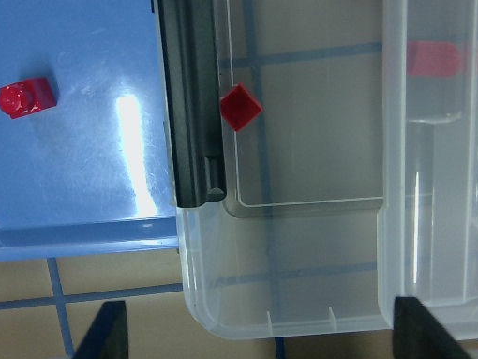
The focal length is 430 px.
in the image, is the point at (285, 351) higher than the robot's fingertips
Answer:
no
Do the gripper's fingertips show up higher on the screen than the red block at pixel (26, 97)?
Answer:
no
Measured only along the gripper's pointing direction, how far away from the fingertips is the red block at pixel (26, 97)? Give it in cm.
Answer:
24.0
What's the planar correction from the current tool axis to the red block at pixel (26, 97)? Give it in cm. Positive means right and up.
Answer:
(-19.2, 7.9)
